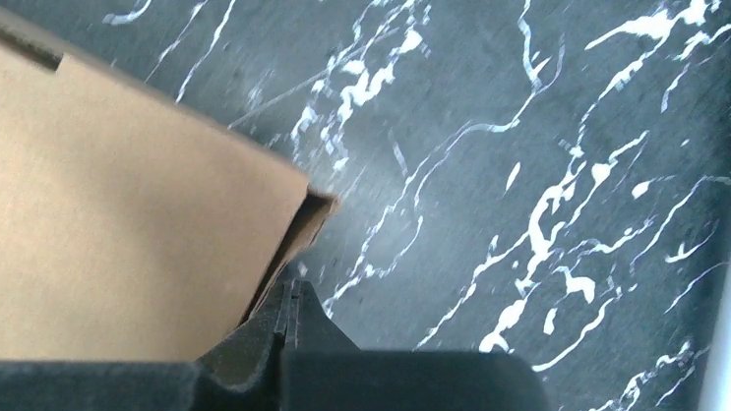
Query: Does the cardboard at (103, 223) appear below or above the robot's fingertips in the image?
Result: Above.
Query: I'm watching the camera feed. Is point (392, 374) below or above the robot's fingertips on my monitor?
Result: Below.
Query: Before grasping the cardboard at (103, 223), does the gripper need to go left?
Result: Yes.
